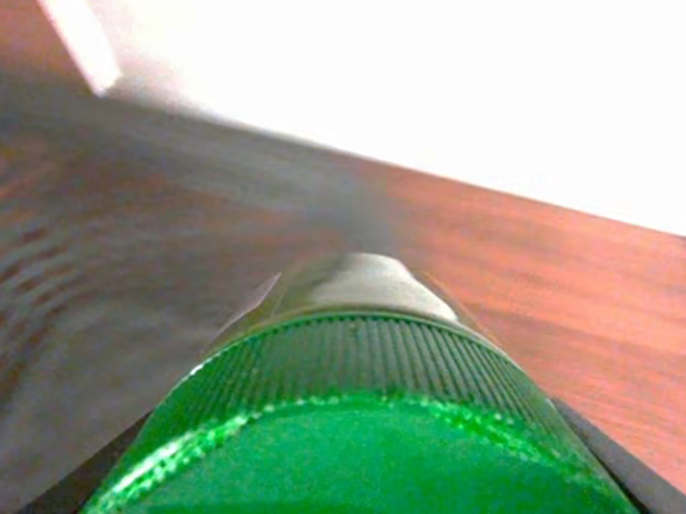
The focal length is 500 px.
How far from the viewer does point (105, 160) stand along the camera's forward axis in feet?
1.826

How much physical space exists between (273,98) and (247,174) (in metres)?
0.087

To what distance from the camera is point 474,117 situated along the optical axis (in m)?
0.492

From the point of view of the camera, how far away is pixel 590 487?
58mm

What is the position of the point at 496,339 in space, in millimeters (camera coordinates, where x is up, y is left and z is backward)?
(-83, -155, -495)

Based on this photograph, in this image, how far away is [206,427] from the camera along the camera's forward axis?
0.184 feet

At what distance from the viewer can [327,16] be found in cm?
43.1

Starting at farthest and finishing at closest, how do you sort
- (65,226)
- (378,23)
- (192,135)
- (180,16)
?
(192,135) > (65,226) > (180,16) > (378,23)

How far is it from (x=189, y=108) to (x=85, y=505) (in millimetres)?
589

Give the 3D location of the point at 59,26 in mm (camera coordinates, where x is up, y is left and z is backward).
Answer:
(245, 302, -537)

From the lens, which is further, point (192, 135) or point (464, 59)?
point (192, 135)

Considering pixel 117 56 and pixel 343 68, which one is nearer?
pixel 343 68

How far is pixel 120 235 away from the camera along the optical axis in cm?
51.7

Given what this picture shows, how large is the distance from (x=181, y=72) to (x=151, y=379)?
12.69 inches

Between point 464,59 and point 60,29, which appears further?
point 60,29

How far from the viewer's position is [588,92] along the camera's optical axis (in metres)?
0.432

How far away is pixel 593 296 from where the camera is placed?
1.715 ft

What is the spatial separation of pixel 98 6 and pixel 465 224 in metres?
0.432

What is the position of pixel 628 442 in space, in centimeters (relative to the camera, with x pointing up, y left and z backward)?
(-17.6, -27.1, -45.9)

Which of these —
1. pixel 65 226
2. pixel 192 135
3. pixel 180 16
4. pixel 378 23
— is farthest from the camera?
pixel 192 135

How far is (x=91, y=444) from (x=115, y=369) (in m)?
0.065

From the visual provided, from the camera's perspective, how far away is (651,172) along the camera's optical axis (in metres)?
0.497

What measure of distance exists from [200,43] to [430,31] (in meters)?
0.230
